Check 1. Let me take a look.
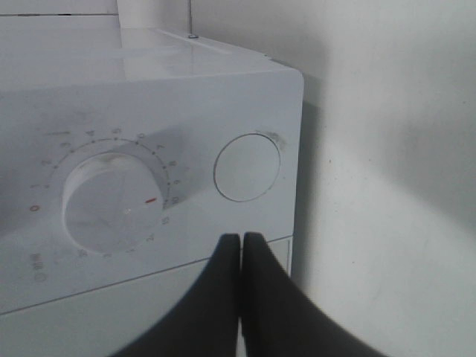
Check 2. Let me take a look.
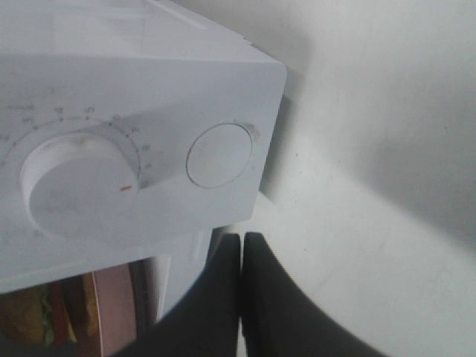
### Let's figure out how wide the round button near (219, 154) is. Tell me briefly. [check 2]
The real-world width of the round button near (219, 154) is close to 3.6 cm.

